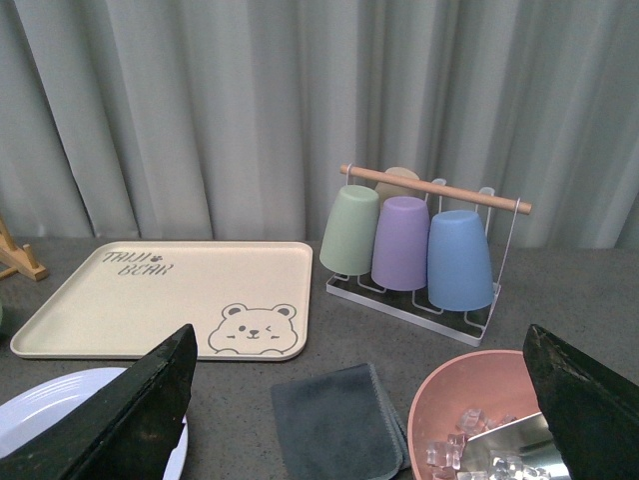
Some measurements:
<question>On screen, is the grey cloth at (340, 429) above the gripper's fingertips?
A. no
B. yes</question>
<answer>A. no</answer>
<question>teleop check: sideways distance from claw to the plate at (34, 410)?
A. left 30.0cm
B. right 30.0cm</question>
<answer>A. left 30.0cm</answer>
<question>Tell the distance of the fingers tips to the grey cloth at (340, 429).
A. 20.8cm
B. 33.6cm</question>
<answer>B. 33.6cm</answer>
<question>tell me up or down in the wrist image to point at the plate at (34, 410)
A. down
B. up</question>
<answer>A. down</answer>
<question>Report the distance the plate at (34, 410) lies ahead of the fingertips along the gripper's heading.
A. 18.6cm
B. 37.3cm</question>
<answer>A. 18.6cm</answer>
